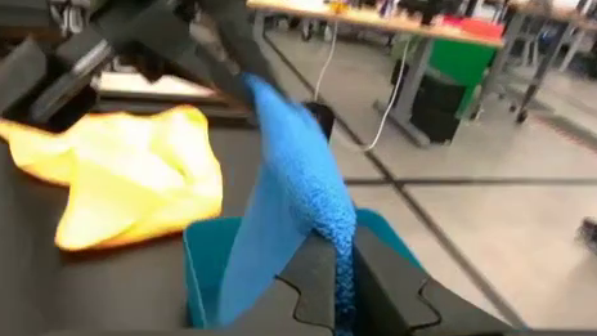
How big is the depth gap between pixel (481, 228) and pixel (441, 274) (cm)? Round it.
approximately 36 cm
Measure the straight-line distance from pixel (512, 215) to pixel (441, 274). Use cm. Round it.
approximately 79 cm
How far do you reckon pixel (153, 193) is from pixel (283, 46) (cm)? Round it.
approximately 383 cm
